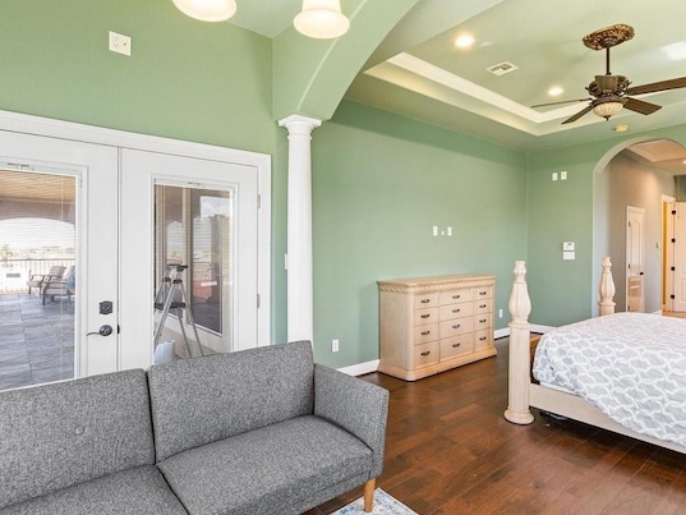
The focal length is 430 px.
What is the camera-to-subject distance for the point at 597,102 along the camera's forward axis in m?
3.37

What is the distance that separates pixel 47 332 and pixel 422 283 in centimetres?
315

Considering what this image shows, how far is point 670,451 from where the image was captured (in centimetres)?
277

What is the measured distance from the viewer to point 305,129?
3317 mm

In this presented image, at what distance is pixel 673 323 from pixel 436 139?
10.4 feet

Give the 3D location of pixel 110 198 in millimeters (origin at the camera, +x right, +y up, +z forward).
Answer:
(-1439, 365, 2723)

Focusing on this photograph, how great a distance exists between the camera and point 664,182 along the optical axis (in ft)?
26.9

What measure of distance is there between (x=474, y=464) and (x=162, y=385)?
6.31 feet

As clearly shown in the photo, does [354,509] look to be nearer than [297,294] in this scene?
Yes

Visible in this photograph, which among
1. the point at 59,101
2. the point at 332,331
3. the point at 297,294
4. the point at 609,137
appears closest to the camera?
the point at 59,101

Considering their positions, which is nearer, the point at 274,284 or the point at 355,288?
the point at 274,284

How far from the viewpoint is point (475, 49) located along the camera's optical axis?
364cm

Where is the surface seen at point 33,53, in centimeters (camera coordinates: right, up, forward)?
(-172, 114, 247)

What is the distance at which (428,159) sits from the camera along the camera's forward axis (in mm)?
5160

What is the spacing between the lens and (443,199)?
5.37 m

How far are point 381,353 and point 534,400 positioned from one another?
1.78 m

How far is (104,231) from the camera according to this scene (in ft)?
8.88

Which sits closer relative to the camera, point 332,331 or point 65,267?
point 65,267

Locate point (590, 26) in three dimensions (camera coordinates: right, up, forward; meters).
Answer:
(1.90, 1.77, 3.17)

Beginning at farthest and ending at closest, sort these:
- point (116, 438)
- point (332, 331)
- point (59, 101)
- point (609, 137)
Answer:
point (609, 137), point (332, 331), point (59, 101), point (116, 438)

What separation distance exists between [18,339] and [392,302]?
307 cm

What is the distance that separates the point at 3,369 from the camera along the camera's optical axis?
8.11 feet

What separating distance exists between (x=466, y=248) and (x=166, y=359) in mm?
4045
